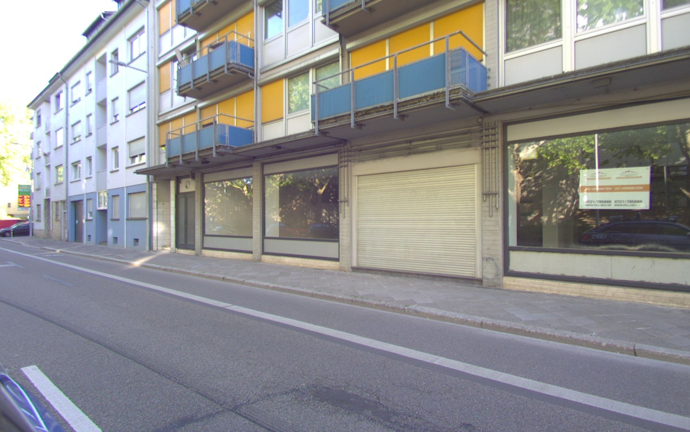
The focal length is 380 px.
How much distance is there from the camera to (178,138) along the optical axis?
45.5 ft

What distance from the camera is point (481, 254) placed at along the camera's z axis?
27.0ft

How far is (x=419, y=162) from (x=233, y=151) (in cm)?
648

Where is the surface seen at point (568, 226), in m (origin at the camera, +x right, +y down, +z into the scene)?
(7.96, 0.35, 13.85)

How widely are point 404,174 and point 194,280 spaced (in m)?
6.43

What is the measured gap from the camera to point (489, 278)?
803cm

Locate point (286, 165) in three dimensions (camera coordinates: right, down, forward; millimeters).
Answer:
(-1921, -1588, 12347)

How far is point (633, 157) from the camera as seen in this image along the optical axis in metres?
12.4

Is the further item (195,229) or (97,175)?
(97,175)

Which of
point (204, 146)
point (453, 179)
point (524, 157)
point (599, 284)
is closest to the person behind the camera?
point (599, 284)

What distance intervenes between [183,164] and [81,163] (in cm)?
1749

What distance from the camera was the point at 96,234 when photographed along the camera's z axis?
24.1 metres

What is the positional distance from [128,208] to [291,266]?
13.6 metres

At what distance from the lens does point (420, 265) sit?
361 inches

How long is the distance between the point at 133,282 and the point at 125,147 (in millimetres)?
13639

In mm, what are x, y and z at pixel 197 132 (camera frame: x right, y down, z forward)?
(-5104, -2818, 12986)

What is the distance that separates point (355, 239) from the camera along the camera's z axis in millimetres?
10423

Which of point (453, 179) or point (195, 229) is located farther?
point (195, 229)

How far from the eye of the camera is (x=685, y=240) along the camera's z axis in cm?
1671

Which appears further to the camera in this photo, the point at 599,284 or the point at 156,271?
the point at 156,271

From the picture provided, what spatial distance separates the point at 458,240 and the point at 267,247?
6.76m

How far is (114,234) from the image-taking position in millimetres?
21716

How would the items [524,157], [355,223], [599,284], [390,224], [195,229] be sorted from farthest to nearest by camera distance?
[195,229]
[355,223]
[390,224]
[524,157]
[599,284]
